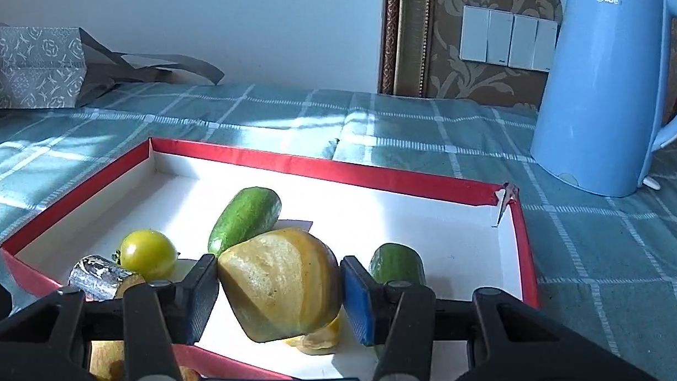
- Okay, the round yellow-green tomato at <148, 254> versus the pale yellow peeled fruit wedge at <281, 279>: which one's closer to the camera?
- The pale yellow peeled fruit wedge
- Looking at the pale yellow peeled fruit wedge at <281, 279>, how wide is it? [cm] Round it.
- About 4 cm
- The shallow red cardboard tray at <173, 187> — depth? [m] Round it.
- About 0.35 m
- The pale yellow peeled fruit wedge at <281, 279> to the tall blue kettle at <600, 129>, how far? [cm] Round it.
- About 39 cm
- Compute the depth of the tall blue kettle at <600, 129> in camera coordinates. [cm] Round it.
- About 32 cm
